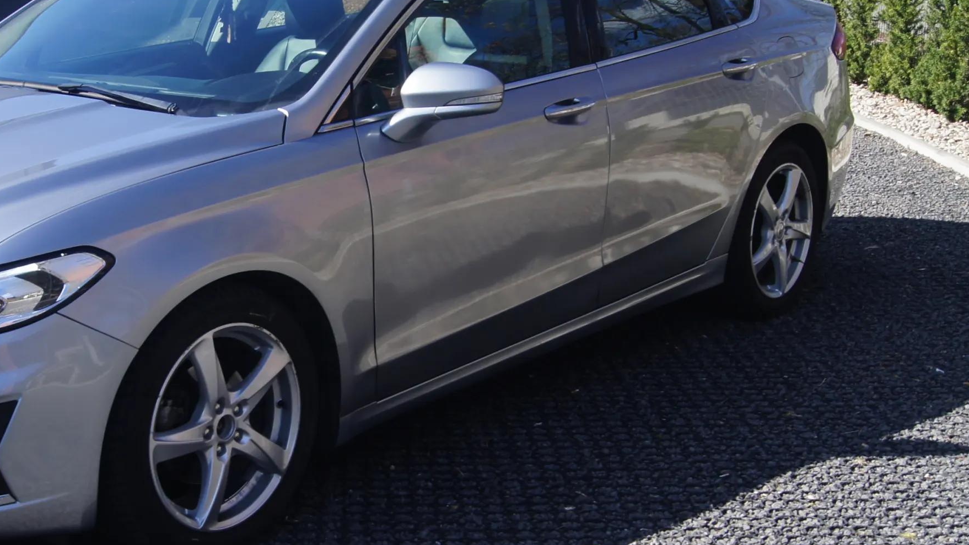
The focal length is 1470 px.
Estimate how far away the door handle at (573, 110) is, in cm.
426.1
